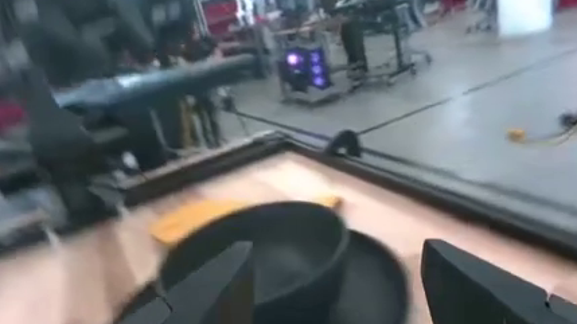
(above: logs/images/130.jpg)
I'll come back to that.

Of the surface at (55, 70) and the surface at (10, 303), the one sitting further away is the surface at (10, 303).
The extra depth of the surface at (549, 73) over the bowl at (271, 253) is 124.6 in.
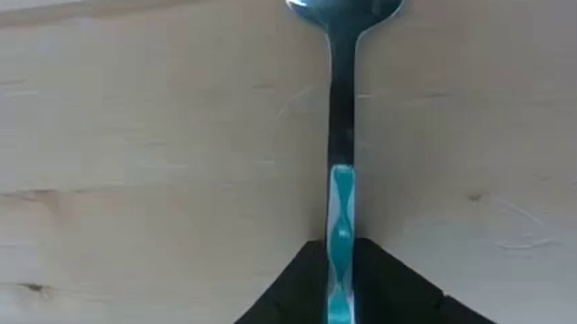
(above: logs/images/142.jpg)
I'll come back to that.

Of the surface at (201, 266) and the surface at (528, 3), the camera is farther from the surface at (201, 266).
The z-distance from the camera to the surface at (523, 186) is 3.8 in.
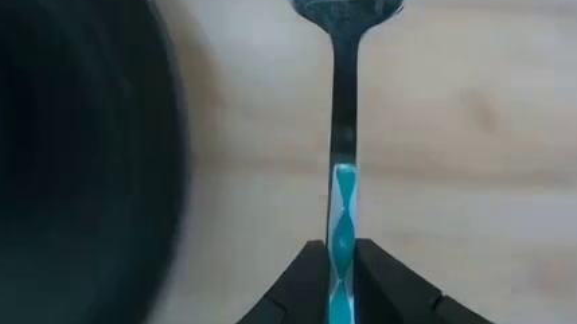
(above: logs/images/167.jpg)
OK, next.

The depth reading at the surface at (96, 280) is 7.2 in.
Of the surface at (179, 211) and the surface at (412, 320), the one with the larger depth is the surface at (179, 211).
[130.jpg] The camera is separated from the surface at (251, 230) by 16.1 in.
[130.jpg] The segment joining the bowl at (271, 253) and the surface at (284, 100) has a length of 181.7 in.
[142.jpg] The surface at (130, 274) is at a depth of 4.7 in.
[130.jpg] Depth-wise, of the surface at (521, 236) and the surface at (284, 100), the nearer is the surface at (521, 236).
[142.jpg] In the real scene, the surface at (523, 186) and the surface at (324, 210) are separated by 1.8 in, point to point.
